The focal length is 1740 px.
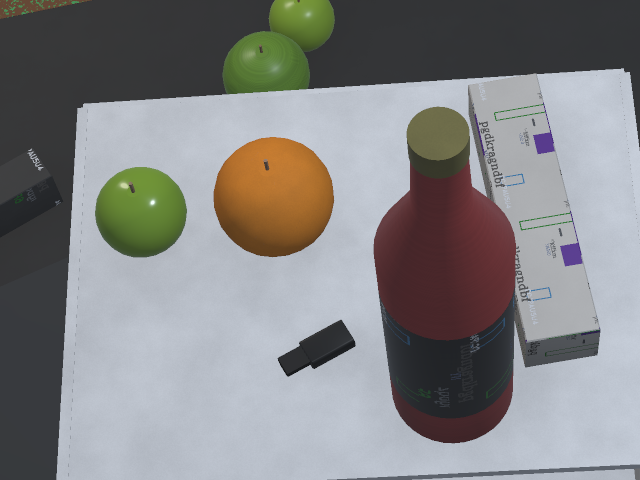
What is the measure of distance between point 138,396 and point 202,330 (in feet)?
0.196

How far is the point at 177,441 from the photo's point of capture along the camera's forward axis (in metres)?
1.089

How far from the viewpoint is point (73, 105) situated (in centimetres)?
166.8

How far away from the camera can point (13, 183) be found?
5.165ft

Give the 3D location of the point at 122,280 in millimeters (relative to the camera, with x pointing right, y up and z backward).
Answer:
(-130, -27, -1147)

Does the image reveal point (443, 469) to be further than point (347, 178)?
No

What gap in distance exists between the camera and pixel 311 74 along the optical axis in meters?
1.660

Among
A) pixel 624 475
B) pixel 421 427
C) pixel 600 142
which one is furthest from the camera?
pixel 624 475

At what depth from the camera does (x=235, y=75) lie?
5.217ft

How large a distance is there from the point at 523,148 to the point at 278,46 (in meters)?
0.512

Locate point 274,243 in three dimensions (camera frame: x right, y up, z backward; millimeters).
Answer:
(-29, -2, -1100)

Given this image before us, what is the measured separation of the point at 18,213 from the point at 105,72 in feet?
0.588

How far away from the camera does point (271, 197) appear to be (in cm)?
108.7

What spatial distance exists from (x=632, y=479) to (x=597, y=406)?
0.186m

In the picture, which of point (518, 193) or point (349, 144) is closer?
point (518, 193)

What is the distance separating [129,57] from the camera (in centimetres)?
168.9

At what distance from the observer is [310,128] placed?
46.85 inches
